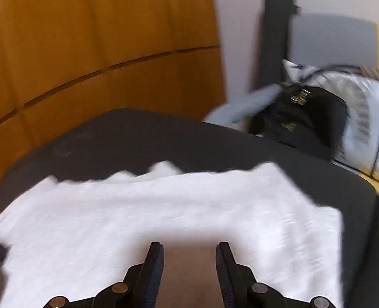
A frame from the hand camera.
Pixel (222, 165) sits 0.30m from the camera.
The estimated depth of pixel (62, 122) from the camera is 0.67m.
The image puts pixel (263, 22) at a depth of 0.82m.
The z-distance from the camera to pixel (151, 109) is 0.94m.
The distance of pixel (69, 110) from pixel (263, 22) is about 0.91m.
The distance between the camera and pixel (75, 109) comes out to 0.70m.
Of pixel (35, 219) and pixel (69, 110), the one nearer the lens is pixel (35, 219).
